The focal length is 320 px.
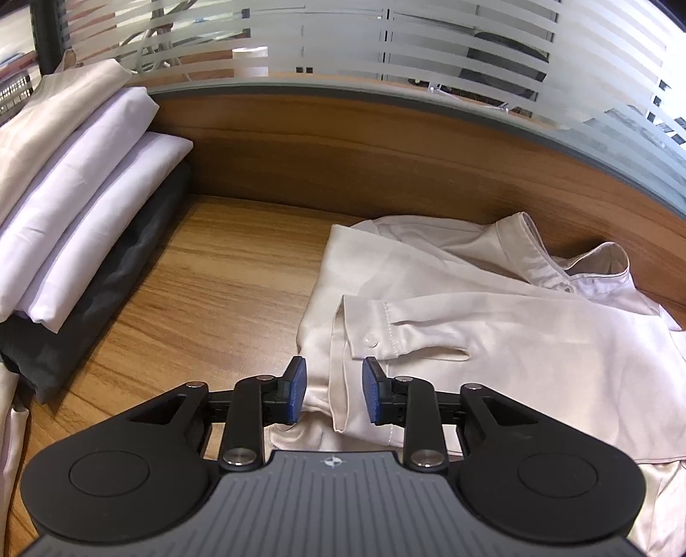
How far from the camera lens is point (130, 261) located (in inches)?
10.35

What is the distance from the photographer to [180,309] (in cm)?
26.4

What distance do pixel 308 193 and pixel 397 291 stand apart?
147 mm

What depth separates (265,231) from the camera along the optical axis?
1.063 ft

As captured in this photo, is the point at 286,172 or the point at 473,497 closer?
the point at 473,497

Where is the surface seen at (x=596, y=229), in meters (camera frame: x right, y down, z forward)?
(0.285, -0.066, 0.266)

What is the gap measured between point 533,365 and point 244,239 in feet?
0.960

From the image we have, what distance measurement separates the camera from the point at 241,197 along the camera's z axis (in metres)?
0.354

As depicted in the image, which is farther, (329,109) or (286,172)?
(286,172)

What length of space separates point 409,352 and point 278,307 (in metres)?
0.122

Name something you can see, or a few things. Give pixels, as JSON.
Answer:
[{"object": "striped glass", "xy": [385, 47]}]

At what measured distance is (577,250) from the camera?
0.294 metres

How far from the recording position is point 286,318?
265 millimetres

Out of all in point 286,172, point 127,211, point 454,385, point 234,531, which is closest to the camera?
point 234,531

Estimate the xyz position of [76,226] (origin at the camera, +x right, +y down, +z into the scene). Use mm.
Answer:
(-230, -56, 212)

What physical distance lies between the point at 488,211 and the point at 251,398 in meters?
0.294

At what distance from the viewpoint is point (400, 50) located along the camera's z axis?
0.206 m

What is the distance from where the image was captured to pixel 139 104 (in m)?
0.242
